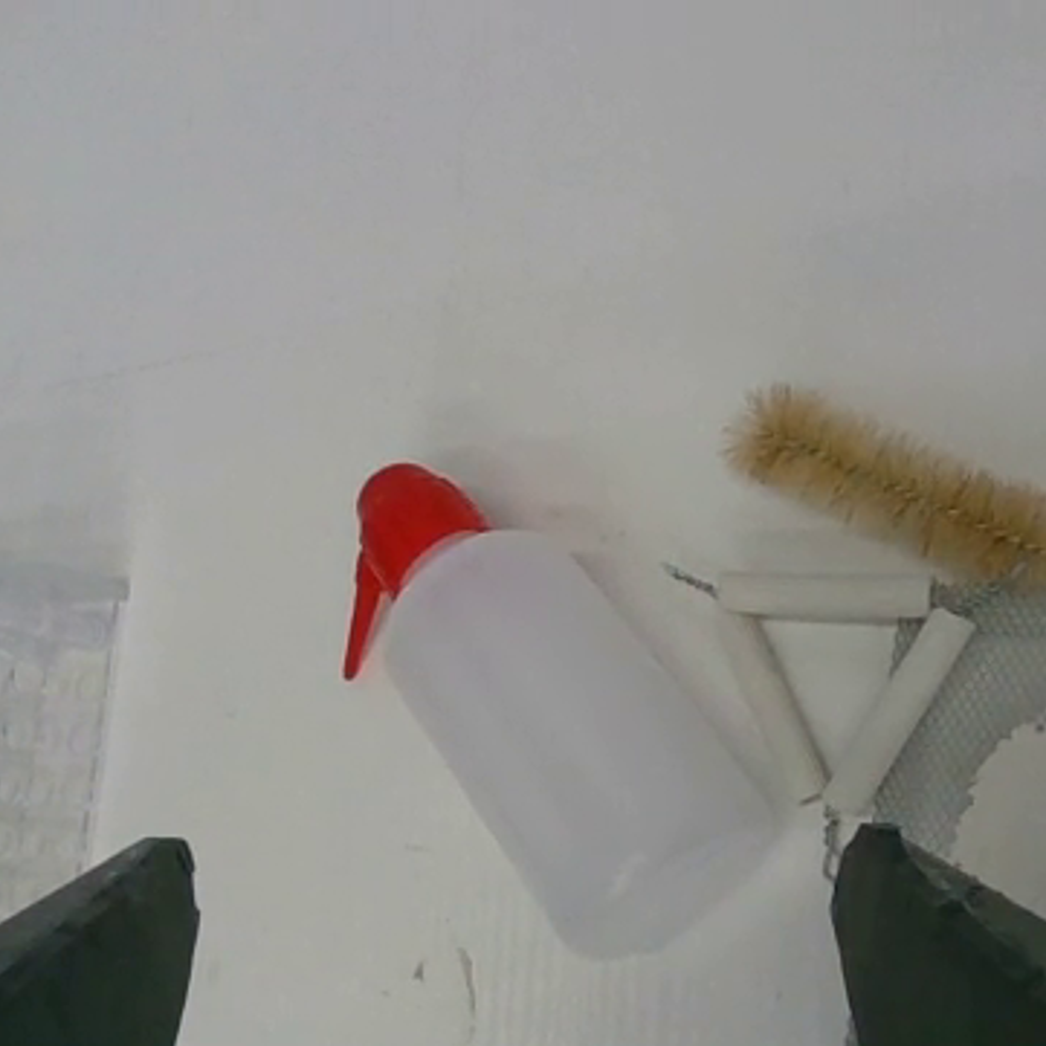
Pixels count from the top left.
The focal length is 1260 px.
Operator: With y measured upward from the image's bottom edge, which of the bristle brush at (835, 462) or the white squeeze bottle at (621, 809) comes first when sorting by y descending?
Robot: The bristle brush
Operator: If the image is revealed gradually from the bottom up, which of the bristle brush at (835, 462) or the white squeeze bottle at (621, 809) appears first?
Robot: The white squeeze bottle
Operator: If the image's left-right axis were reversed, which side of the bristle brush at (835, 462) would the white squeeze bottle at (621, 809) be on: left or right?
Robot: Right
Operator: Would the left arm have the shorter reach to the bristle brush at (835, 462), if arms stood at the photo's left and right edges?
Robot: No
